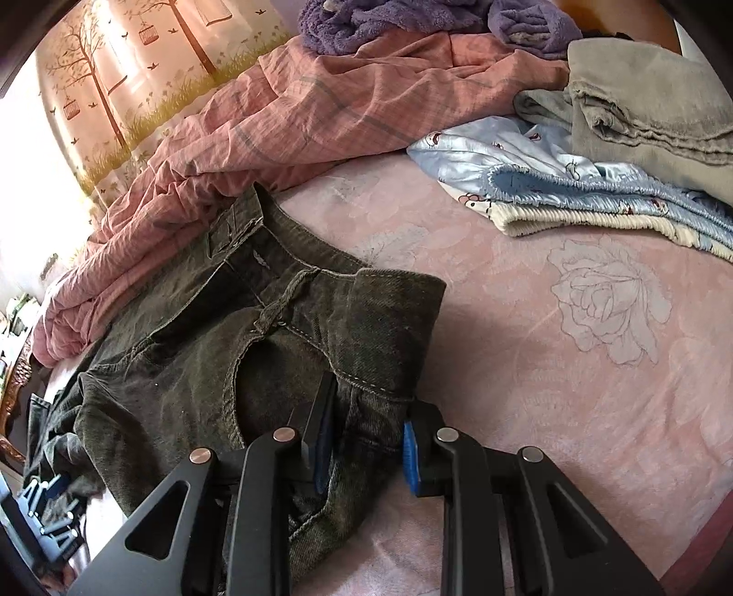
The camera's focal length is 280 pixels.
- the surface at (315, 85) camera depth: 9.6 inches.
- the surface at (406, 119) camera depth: 10.0 inches.
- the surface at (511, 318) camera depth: 4.5 inches.
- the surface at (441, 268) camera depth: 6.0 inches.
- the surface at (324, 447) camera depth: 3.1 inches.
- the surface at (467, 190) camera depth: 6.7 inches.
